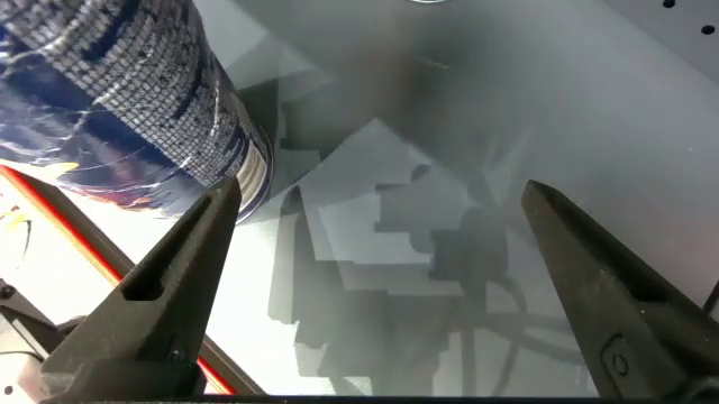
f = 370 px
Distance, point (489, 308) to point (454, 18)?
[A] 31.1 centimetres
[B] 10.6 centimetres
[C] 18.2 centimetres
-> [C]
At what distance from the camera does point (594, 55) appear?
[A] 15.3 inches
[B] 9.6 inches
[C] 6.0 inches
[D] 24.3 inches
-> [B]
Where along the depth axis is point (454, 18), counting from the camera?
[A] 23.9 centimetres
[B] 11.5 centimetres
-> [A]
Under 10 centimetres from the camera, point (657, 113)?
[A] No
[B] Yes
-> [A]
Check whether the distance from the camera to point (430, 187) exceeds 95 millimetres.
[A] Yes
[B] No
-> [A]
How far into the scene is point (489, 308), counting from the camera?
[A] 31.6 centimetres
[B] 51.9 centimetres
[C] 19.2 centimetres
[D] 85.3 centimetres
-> [C]
